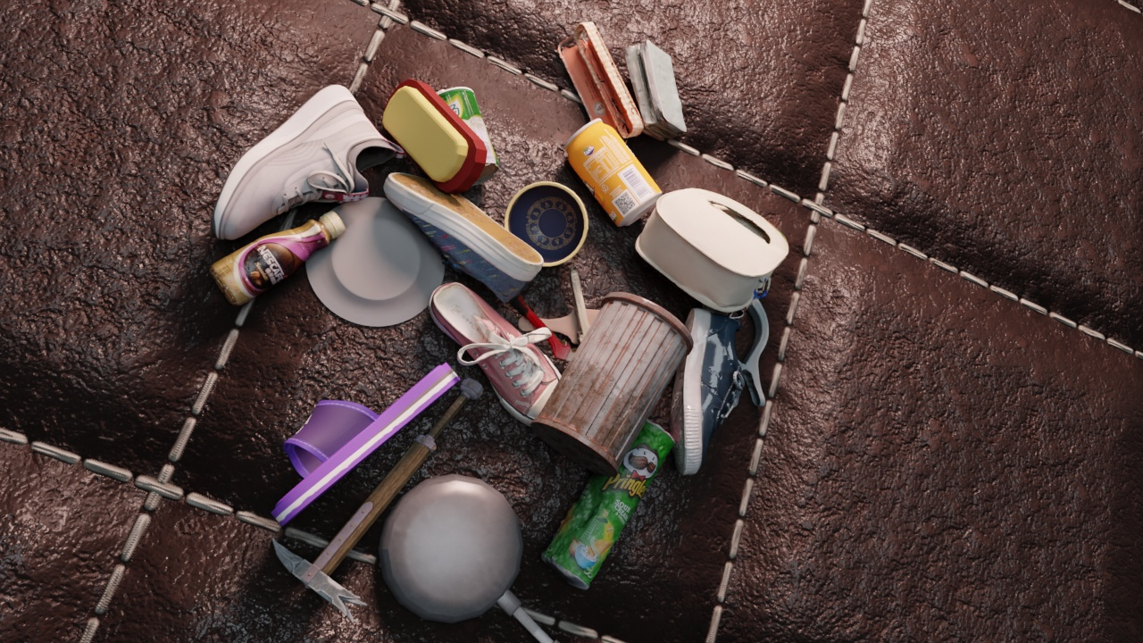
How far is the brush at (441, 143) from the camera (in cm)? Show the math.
Edge pixels: (393, 92), (476, 181)
Physical span parallel to the image plane: about 16.0 cm
Span in the image = sqrt((476 - 393)^2 + (181 - 92)^2) = 122 px
Focal length: about 820 px
Distance = focal length * physical span / span in the image = 820 * 16.0 / 122 = 107.5 cm
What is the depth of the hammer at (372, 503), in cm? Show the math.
Edge pixels: (278, 560), (482, 388)
Physical span parallel to the image plane: about 32.3 cm
Span in the image = sqrt((482 - 278)^2 + (560 - 388)^2) = 267 px
Distance = focal length * physical span / span in the image = 820 * 32.3 / 267 = 99.2 cm
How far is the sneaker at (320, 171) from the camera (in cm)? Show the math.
Edge pixels: (219, 239), (366, 115)
Physical span parallel to the image plane: about 24.3 cm
Span in the image = sqrt((366 - 219)^2 + (239 - 115)^2) = 192 px
Distance = focal length * physical span / span in the image = 820 * 24.3 / 192 = 103.8 cm
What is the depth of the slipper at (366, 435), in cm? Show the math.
Edge pixels: (274, 518), (452, 369)
Physical span parallel to the image plane: about 27.5 cm
Span in the image = sqrt((452 - 274)^2 + (518 - 369)^2) = 232 px
Distance = focal length * physical span / span in the image = 820 * 27.5 / 232 = 97.2 cm
